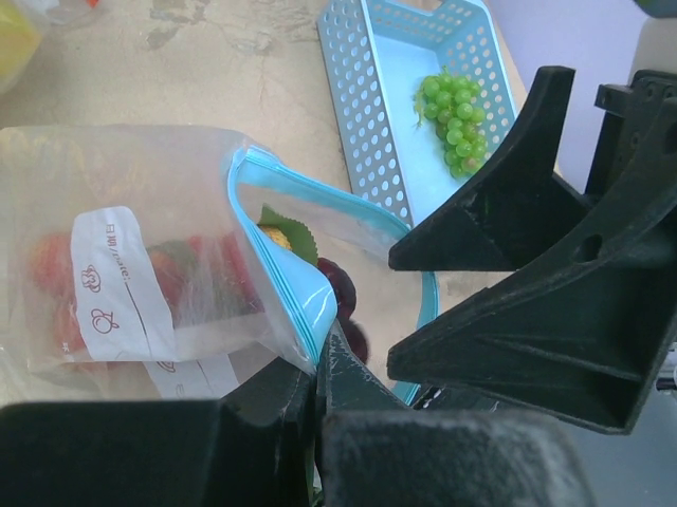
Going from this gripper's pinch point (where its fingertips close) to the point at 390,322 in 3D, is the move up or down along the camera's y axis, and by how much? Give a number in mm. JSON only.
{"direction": "down", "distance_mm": 42}

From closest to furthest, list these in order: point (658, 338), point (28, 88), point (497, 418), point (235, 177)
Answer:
point (497, 418), point (658, 338), point (235, 177), point (28, 88)

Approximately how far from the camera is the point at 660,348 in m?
0.11

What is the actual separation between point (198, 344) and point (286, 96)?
310mm

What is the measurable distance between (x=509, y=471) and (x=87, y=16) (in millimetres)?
400

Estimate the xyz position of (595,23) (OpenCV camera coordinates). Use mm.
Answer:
(379, -353, 614)

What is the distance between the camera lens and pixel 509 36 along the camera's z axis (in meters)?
0.70

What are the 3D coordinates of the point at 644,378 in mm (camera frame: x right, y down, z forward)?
(89, 36, 121)

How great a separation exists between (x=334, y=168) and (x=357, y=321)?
154 millimetres

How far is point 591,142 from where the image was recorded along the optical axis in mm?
678

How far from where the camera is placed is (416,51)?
0.53 m

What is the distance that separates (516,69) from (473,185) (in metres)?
0.62

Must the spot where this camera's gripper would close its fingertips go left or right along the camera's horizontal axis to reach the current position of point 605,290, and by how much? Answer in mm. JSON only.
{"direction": "right", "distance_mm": 87}

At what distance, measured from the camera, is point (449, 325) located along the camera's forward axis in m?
0.14

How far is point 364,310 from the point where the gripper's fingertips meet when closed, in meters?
0.26

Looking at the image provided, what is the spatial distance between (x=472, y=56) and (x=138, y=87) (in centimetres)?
39.1

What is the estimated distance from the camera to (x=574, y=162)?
0.71 m

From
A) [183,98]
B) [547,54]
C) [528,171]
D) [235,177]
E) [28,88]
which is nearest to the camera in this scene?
[235,177]

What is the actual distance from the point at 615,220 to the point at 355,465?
4.31 inches

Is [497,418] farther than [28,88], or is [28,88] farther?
[28,88]

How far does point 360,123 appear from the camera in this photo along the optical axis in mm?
395

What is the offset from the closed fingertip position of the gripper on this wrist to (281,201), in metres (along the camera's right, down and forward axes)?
(-0.020, -0.051, 0.041)

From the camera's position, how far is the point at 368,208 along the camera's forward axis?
0.21 metres

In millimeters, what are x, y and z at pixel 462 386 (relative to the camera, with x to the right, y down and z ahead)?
(43, 47, 148)

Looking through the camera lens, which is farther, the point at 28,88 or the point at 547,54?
the point at 547,54

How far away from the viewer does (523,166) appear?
192mm
